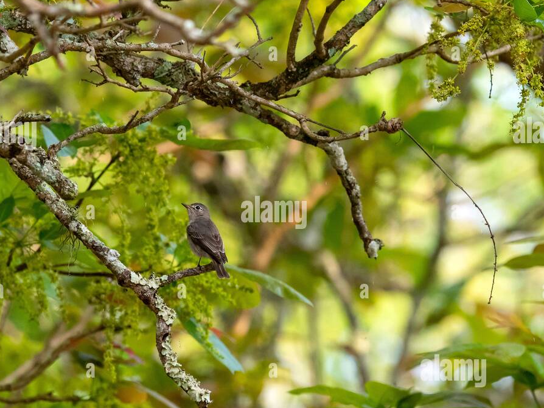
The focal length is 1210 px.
The z-distance from the camera to the small brown bird is 1.90 m.
In camera coordinates, the thin drooping stem has a depth of 1.79 m.
The distance between the camera and the spot at pixel <124, 157> comes out to 1.99 m.
The camera is separated from the spot at pixel <42, 234> by 1.96 m.
From where the picture was taken, the spot at pixel <52, 132> is about 2.04 m away.
